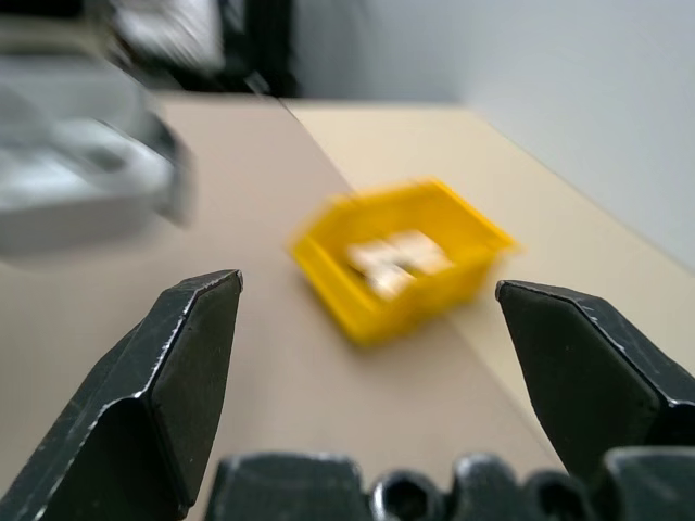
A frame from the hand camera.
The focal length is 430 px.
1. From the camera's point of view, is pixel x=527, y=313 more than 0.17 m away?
no
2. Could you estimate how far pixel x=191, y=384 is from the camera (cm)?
6.7 cm
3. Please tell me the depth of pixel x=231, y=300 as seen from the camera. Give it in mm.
94 mm
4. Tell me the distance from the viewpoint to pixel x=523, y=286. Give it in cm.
9.2 cm
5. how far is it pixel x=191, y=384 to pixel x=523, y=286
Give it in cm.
6.9 cm
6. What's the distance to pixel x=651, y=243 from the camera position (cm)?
59.5 cm
